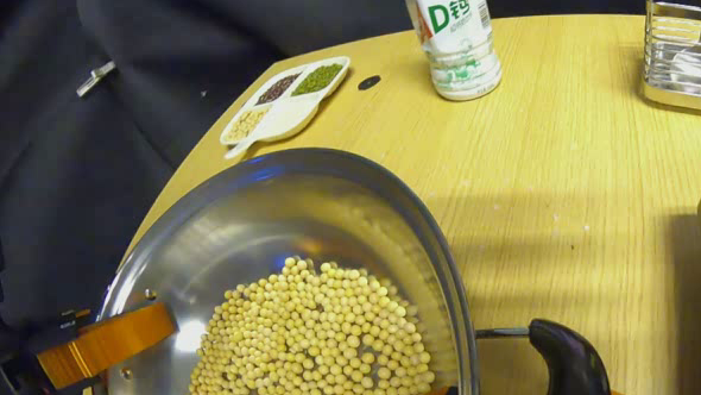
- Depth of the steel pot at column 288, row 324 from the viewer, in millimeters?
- 242 mm
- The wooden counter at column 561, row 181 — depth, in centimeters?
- 24 cm
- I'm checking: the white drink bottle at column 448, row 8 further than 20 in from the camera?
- no
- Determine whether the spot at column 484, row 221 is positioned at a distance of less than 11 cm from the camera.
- no
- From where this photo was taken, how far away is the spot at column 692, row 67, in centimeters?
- 19 cm
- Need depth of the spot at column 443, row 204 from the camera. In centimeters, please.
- 28 cm
